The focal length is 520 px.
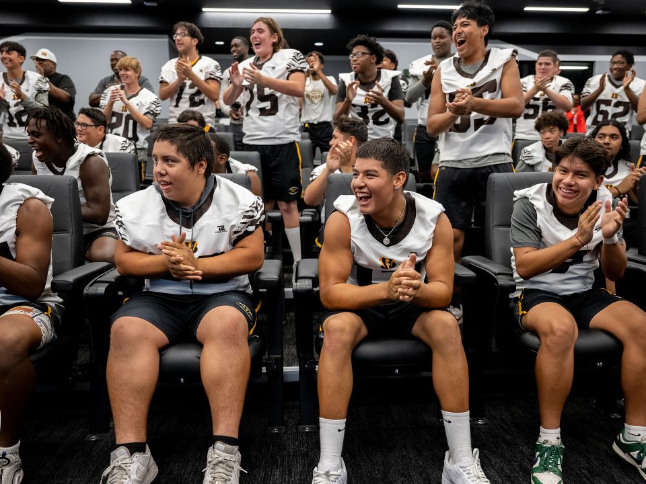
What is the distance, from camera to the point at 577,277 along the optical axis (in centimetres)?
203

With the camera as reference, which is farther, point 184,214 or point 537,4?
point 537,4

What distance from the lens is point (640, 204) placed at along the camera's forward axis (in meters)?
2.30

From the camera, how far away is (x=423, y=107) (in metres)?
4.59

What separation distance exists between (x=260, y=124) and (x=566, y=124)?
2130 mm

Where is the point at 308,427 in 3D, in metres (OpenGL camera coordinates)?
(-0.06, -0.74, -2.06)

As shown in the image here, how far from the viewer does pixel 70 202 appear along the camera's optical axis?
2173 millimetres

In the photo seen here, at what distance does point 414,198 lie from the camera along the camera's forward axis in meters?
1.94

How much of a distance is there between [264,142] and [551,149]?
1.98m

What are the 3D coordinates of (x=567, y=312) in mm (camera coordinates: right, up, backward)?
(879, -255, -1828)

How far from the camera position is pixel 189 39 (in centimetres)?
406

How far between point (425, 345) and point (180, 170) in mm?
1055

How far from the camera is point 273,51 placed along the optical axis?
3.63m

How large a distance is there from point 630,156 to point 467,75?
1.72 metres

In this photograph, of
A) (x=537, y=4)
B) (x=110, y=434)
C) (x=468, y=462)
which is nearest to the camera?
(x=468, y=462)

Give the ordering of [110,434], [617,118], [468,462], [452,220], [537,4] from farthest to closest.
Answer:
[537,4], [617,118], [452,220], [110,434], [468,462]

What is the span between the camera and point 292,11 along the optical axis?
29.6 ft

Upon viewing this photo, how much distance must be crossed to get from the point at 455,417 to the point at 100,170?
1.96 metres

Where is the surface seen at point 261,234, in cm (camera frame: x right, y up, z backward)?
(-23, 3, -197)

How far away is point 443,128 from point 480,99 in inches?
9.5

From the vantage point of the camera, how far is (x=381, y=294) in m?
1.73

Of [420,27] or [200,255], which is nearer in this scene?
[200,255]
